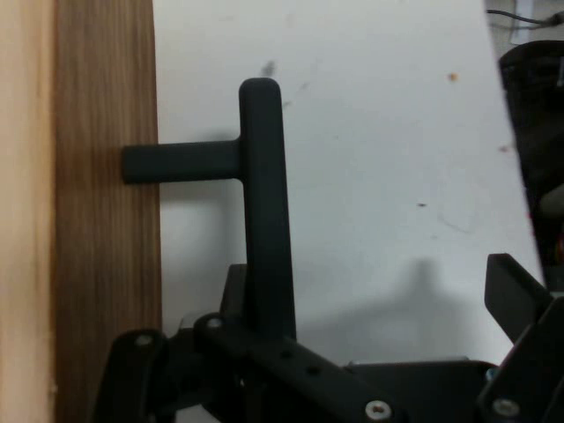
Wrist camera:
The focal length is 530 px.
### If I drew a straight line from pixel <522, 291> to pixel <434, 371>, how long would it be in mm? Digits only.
58

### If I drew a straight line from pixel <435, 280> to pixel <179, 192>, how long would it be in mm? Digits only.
121

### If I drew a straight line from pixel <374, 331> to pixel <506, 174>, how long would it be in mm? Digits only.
93

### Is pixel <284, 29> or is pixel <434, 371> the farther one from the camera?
pixel <284, 29>

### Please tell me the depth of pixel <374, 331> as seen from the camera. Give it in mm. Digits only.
232

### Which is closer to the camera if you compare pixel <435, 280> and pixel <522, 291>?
pixel <522, 291>

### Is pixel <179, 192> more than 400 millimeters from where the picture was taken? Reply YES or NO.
NO

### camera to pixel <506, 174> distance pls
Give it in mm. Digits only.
243

